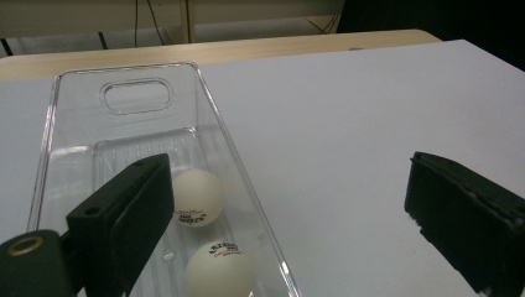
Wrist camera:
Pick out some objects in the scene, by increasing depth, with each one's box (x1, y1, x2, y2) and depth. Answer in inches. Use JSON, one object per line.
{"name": "white ping pong ball", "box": [184, 241, 255, 297], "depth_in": 5.5}
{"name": "white ping pong ball", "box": [172, 170, 225, 226], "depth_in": 6.9}
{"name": "clear plastic tray", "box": [28, 62, 301, 297], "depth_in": 9.2}

